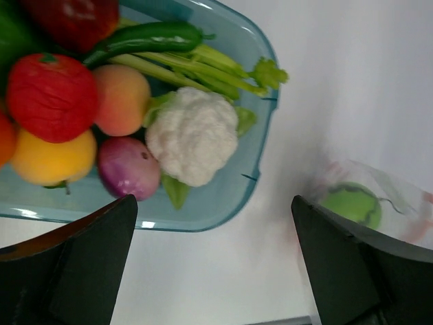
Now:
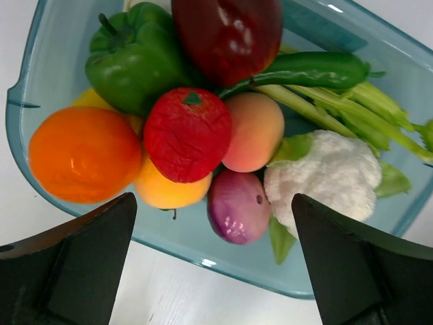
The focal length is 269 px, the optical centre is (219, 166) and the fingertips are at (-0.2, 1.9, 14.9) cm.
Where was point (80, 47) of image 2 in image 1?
out of view
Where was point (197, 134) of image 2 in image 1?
[60, 86]
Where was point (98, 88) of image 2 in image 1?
out of view
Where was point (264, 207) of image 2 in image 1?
[152, 162]
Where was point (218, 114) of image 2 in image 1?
[78, 71]
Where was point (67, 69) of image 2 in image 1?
out of view
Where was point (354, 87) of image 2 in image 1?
[195, 49]
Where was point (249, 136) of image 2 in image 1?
[118, 97]
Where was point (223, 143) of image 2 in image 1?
[89, 96]
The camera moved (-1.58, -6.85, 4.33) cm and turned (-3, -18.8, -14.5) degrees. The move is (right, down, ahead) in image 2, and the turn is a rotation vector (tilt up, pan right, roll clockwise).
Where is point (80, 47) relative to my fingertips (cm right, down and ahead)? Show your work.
In image 1: out of view, so can't triangulate
Depth ≈ 26.3 cm
Right of the camera ≈ -13.8 cm
Down from the camera ≈ -11.9 cm
From the fingertips = (right, down, depth) - fingertips = (-13.8, -11.9, 26.3) - (-0.2, 1.9, 14.9) = (-13.6, -13.8, 11.4) cm
Between the fingers? no
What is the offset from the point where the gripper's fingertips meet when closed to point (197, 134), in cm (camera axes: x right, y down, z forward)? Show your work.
In image 1: (60, 86)
Lens distortion: small
With the camera's turn undone = (60, 86) rotated by (3, 18.8, 14.5) degrees = (184, 57)
Disparity in y = 57 - 134 = -77 px
Pixels from centre = 57 - 166 = -109 px
Depth = (focal length × move down - pixels from centre × move ahead) / disparity = (269 × (-6.85) - (-109) × 4.33) / (-77) = (-1842.65 - (-471.97)) / (-77) = -1370.68 / (-77) = 17.8 cm
Right of the camera = (x - centre x) × depth / focal length = (197 - 219) × 17.8 / 269 = -1.5 cm
Down from the camera = (y - centre y) × depth / focal length = (134 - 166) × 17.8 / 269 = -2.1 cm
From the fingertips = (right, down, depth) - fingertips = (-1.5, -2.1, 17.8) - (-0.2, 1.9, 14.9) = (-1.3, -4.0, 2.9) cm
Between the fingers? no
